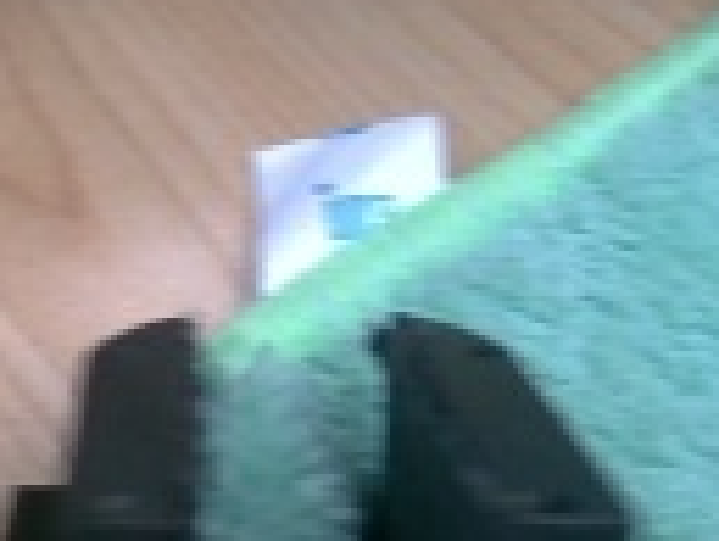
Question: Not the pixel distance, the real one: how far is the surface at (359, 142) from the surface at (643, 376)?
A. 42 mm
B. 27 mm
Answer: A

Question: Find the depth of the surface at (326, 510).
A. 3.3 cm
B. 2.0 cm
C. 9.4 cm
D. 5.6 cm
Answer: C

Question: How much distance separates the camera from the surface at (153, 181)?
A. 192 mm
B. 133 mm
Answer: B

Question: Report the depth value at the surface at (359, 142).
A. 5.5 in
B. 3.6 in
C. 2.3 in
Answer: A

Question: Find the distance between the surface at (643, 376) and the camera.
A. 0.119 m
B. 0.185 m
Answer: A

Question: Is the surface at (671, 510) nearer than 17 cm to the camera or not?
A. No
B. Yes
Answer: B

